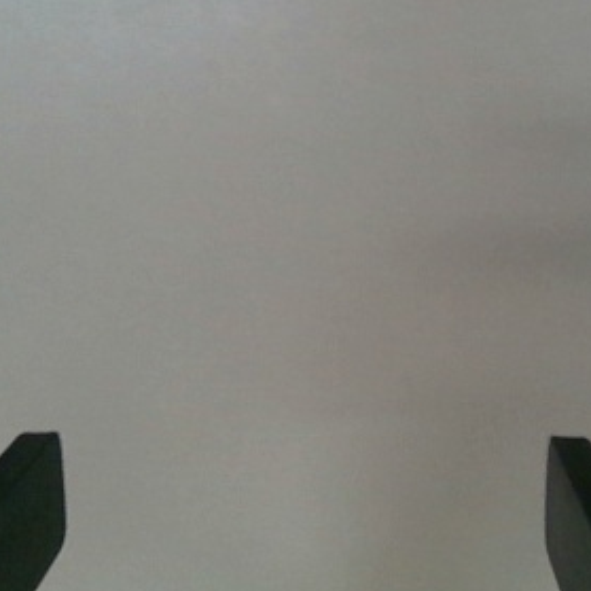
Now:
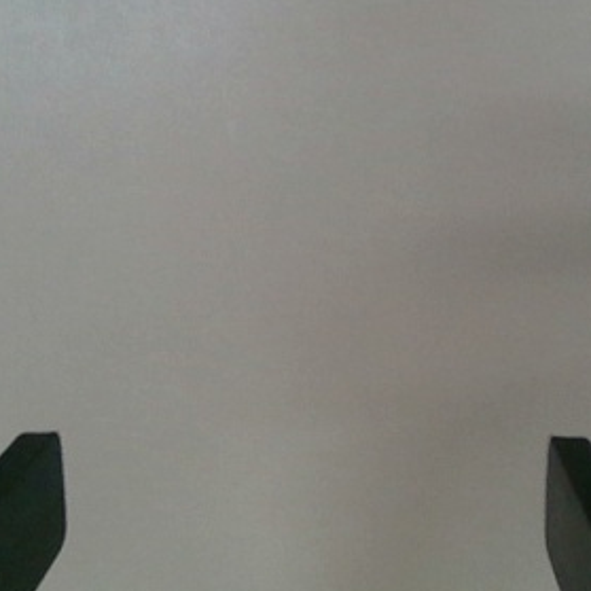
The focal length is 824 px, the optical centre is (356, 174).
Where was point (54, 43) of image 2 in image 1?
[100, 12]
